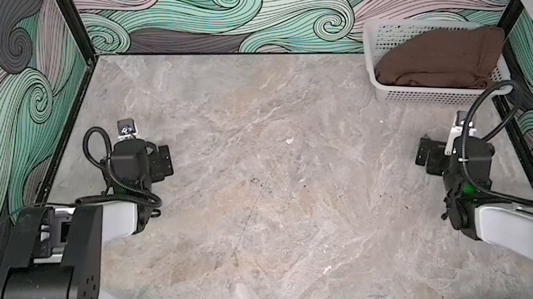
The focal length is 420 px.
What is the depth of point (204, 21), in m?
1.213
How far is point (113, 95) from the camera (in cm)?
115.2
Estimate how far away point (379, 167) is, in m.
1.004
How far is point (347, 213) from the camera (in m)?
0.932
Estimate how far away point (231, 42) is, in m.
1.258
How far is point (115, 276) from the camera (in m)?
0.838
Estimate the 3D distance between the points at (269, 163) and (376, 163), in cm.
26.0
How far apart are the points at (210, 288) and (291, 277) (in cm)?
16.1
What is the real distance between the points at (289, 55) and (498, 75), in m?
0.563
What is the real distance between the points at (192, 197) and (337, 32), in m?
0.632
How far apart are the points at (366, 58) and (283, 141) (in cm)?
30.9
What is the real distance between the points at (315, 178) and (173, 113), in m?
0.412
